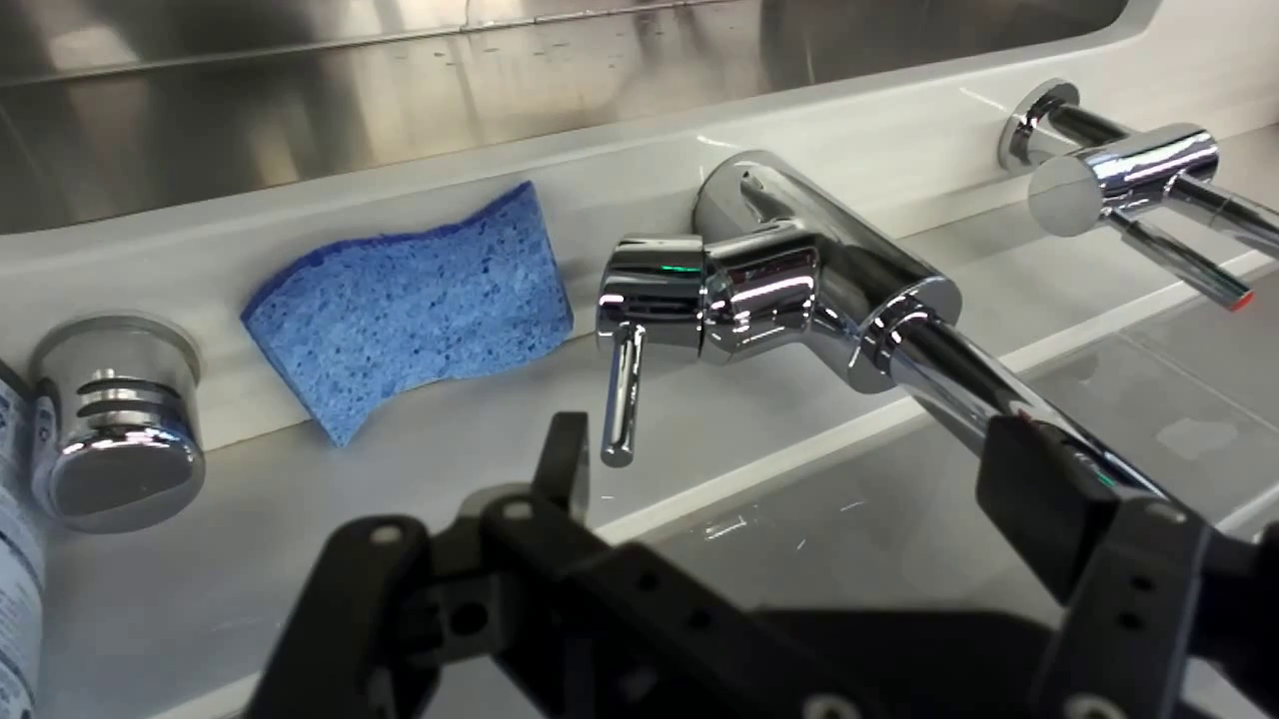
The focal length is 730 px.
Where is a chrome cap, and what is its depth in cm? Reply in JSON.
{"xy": [119, 424], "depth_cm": 20.5}
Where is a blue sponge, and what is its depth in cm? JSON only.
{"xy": [415, 305], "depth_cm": 26.5}
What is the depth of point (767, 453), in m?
0.291
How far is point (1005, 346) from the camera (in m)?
0.351
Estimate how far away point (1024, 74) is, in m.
0.386
